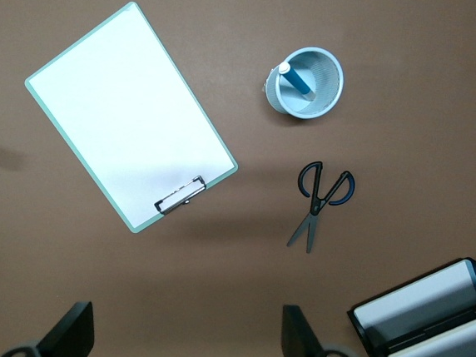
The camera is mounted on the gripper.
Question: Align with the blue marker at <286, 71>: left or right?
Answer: Easy: right.

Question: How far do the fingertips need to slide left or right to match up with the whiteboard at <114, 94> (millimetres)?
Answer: About 144 millimetres to the left, I think.

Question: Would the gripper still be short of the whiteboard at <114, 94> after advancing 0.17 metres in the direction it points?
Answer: Yep

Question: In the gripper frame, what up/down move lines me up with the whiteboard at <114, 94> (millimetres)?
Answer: The gripper's vertical error to the whiteboard at <114, 94>, expressed in its own frame, is 181 millimetres up.

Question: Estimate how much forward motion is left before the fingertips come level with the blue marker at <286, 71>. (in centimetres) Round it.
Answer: Roughly 26 centimetres.

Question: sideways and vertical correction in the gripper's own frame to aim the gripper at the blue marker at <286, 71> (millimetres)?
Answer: It's 107 millimetres to the right and 186 millimetres up.

